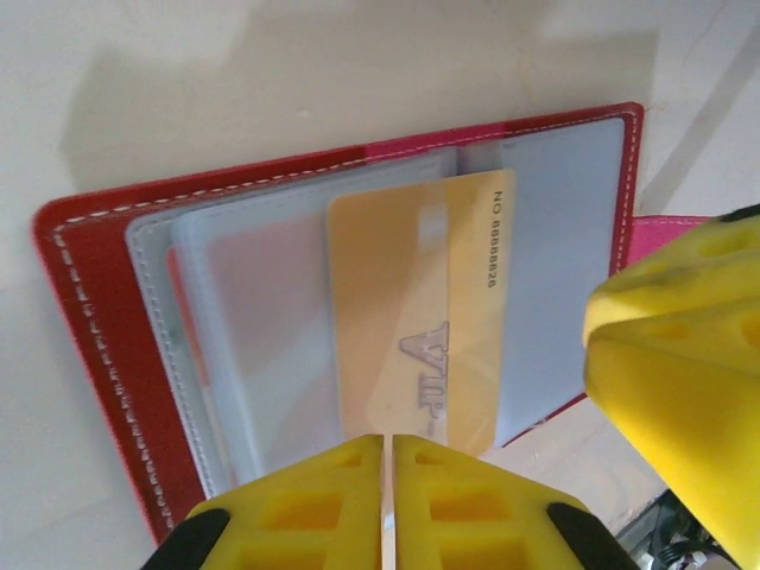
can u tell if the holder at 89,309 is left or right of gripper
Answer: left
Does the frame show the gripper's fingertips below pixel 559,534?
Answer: no
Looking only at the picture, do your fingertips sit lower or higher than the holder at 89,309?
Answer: lower
